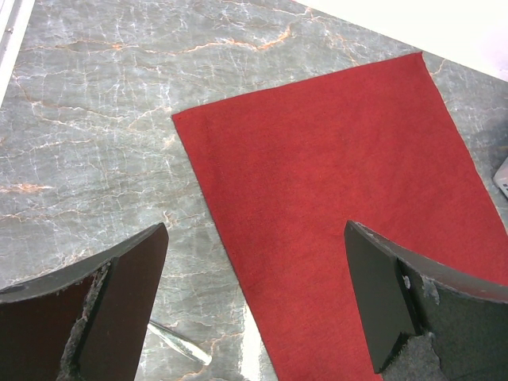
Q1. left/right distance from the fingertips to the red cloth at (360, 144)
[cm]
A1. right by 16.7

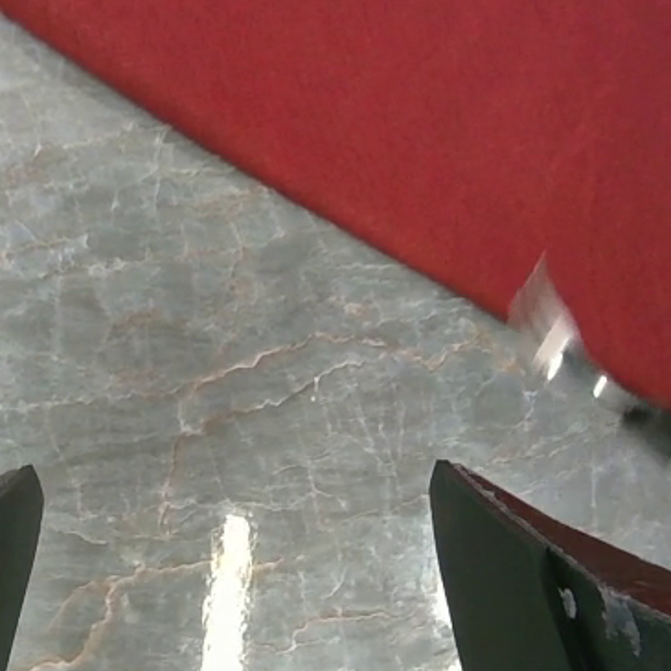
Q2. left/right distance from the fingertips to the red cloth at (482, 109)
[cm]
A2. right by 13.4

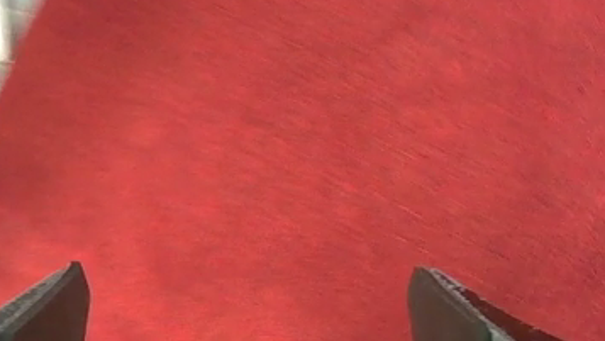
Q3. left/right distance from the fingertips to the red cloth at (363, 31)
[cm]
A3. right by 4.3

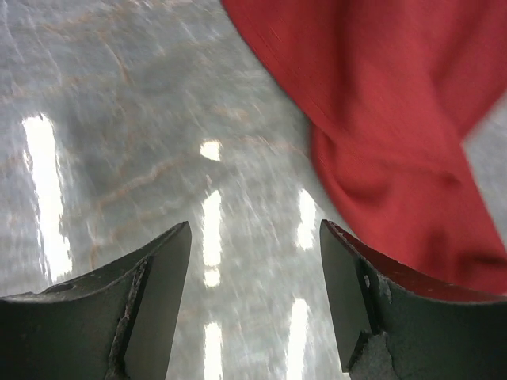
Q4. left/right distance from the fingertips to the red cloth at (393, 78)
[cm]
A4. right by 9.6

